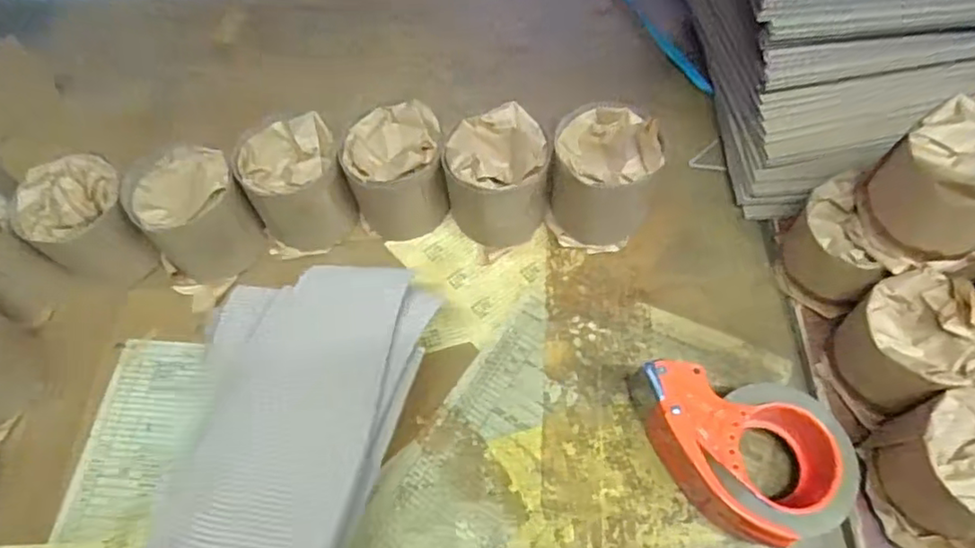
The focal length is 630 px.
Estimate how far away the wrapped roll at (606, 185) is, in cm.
59.8
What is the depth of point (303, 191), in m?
0.57
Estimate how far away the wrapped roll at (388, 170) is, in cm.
60.9
